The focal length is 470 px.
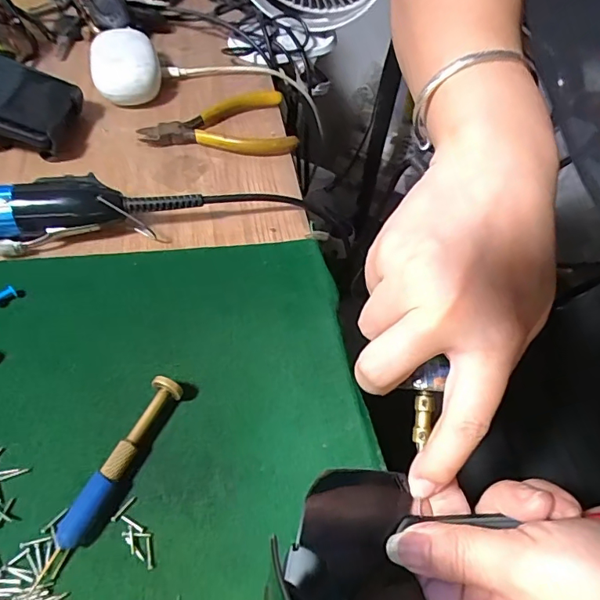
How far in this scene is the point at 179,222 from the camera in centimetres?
31.6

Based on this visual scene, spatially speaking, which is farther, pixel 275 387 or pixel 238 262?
pixel 238 262

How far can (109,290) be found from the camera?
0.277 m

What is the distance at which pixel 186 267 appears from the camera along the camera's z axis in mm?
292

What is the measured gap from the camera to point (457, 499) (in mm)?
203

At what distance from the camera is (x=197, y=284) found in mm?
284

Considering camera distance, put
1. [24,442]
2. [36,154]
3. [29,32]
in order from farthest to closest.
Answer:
[29,32] > [36,154] > [24,442]

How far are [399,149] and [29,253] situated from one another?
1.219 meters

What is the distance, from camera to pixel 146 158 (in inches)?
14.03

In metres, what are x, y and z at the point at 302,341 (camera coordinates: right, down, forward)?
(0.002, 0.024, 0.262)

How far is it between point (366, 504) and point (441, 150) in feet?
0.527

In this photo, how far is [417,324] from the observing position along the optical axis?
178 mm

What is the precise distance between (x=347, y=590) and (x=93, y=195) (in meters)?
0.252

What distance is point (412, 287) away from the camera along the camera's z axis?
0.183 meters

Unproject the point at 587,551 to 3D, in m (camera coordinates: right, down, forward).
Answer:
(0.097, 0.085, 0.157)

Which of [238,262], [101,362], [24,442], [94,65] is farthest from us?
[94,65]

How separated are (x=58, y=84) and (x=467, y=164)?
34.1 cm

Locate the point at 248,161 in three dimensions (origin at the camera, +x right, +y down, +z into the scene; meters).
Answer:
(-0.040, -0.109, 0.367)

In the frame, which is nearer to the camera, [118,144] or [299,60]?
[118,144]

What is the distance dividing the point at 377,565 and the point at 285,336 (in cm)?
12.1

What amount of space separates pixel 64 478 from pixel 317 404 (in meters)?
0.122

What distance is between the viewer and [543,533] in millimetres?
167

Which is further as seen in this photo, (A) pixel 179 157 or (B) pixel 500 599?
(A) pixel 179 157
